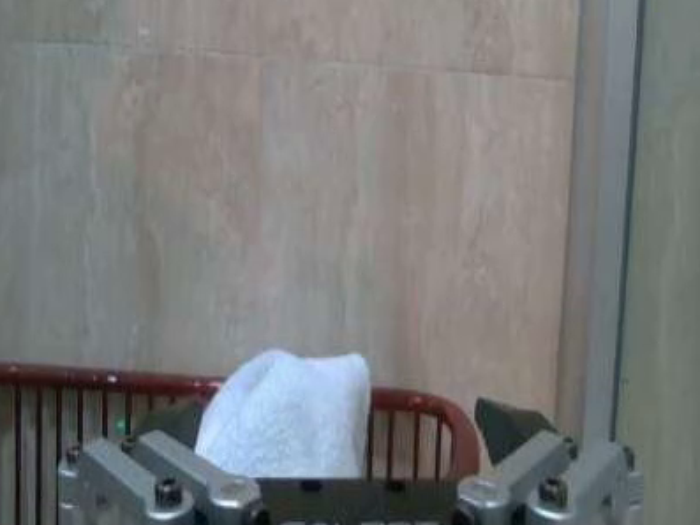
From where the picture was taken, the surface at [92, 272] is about 0.464 m away.
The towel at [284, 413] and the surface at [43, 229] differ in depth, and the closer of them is the towel at [284, 413].
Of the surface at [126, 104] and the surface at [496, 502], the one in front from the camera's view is the surface at [496, 502].
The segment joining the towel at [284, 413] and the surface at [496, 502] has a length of 0.216 m.
